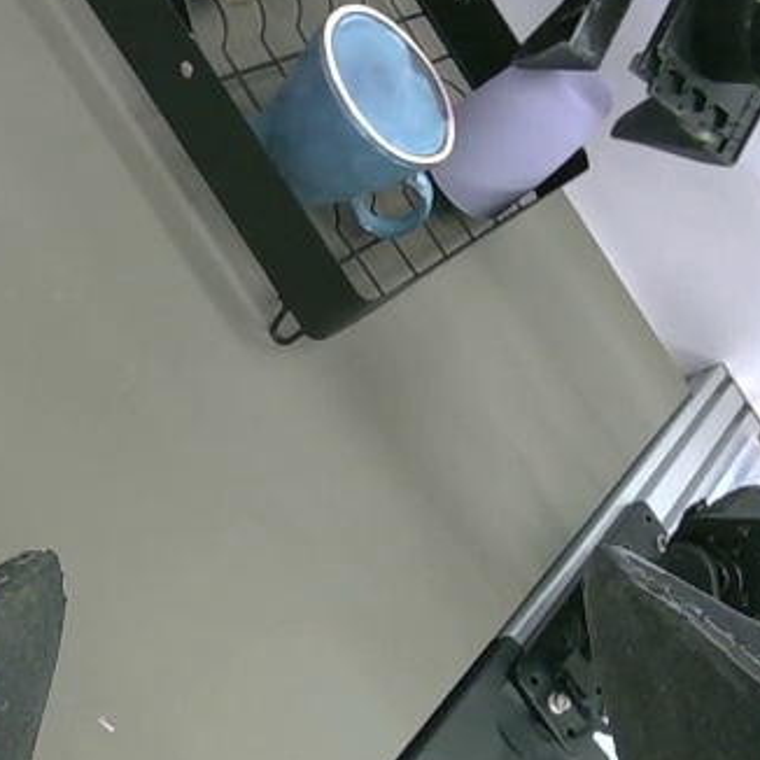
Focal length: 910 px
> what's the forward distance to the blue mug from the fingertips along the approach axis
341 mm
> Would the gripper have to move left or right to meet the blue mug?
Right
